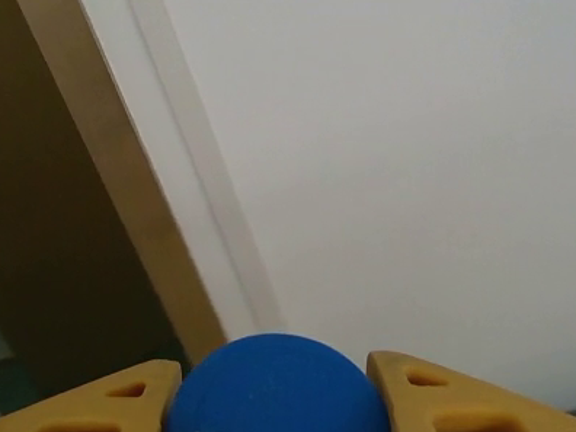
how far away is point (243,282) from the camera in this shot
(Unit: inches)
23.1
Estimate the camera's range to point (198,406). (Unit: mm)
73
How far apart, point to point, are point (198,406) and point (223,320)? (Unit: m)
0.546
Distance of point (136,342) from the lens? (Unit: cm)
203.5
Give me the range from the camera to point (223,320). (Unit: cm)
60.9
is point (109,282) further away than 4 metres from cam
no
